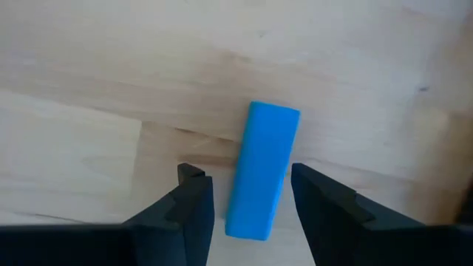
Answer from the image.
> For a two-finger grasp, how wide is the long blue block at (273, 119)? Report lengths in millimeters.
25 mm.
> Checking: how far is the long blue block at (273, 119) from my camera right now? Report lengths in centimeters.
12.0 cm.
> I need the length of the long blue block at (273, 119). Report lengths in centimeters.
7.3 cm.
